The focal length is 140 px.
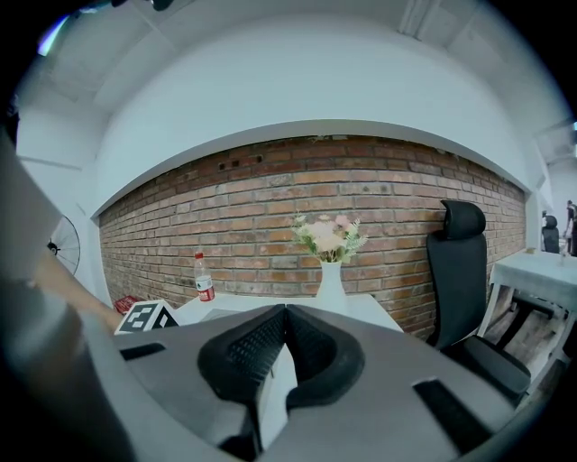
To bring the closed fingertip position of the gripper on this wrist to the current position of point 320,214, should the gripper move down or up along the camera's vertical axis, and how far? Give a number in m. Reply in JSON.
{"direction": "up", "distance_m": 0.130}

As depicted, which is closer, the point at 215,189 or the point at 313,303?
the point at 313,303

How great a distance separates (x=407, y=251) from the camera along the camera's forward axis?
0.475 meters

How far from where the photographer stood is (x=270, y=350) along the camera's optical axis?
0.081m

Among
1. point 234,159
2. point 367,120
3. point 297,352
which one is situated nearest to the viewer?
point 297,352

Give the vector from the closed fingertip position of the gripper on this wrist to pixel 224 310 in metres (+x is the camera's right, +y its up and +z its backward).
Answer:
(-0.196, -0.190, -0.268)

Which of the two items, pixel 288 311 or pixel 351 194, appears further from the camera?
pixel 351 194

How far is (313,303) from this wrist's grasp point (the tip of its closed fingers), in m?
0.453

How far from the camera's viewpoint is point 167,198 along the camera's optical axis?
632mm

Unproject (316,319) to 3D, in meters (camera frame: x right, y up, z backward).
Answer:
(0.019, -0.056, -0.080)

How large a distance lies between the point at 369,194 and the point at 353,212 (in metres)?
0.102

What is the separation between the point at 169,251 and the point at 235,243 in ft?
1.545

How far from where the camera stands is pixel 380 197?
48.5 centimetres

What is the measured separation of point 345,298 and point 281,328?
309 millimetres

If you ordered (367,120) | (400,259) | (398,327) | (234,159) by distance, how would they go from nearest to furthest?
(398,327)
(367,120)
(400,259)
(234,159)

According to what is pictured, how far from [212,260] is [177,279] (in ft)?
1.035

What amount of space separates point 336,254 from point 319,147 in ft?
1.484

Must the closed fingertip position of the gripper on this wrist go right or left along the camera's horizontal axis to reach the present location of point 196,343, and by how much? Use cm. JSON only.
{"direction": "left", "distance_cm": 3.5}

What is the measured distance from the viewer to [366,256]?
504 mm

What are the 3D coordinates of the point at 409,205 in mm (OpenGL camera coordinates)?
(522, 124, -466)

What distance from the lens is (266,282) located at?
0.565 meters

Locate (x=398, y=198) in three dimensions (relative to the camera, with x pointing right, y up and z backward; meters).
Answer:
(0.466, 0.152, -0.473)

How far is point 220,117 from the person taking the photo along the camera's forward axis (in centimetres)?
42.8

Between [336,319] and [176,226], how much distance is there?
0.854m

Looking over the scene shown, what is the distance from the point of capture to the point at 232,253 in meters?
0.581

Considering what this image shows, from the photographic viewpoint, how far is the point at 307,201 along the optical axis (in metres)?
0.528

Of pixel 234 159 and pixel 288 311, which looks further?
pixel 234 159
